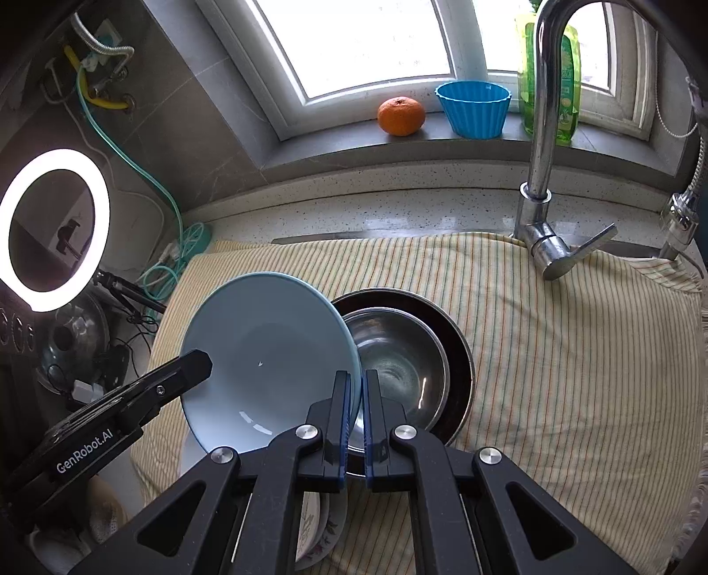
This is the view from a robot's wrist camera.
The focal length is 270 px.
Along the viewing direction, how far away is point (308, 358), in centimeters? Roughly 14.3 centimetres
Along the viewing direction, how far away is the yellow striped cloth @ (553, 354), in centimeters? Roughly 21.0 centimetres
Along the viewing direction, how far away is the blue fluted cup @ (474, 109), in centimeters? Roughly 25.9 centimetres
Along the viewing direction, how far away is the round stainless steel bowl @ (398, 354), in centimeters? Roughly 20.6 centimetres
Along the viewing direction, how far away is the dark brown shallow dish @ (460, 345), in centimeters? Roughly 17.9 centimetres
